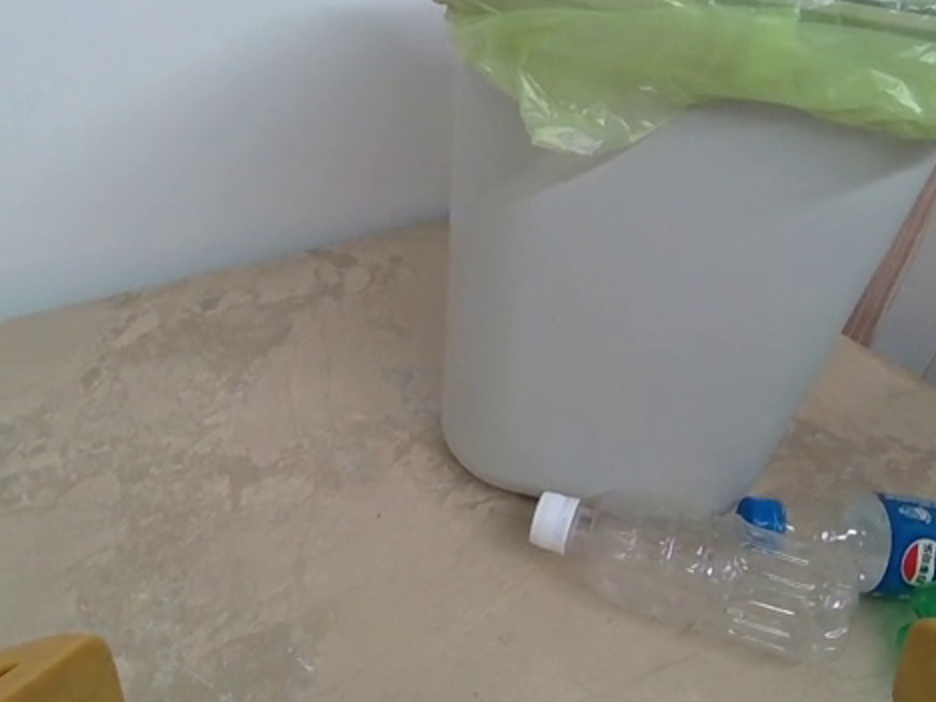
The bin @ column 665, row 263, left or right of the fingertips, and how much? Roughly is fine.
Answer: Right by 7 cm
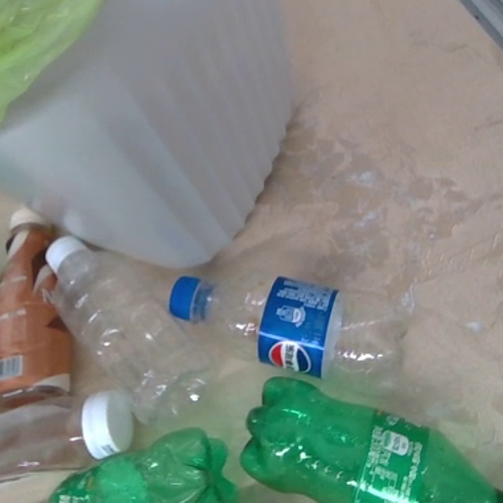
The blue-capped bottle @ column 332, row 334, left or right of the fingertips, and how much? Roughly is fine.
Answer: Right by 5 cm
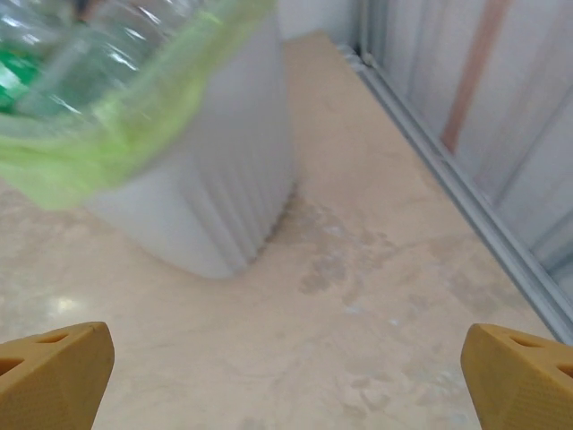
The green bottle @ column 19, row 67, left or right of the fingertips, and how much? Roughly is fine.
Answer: Left by 18 cm
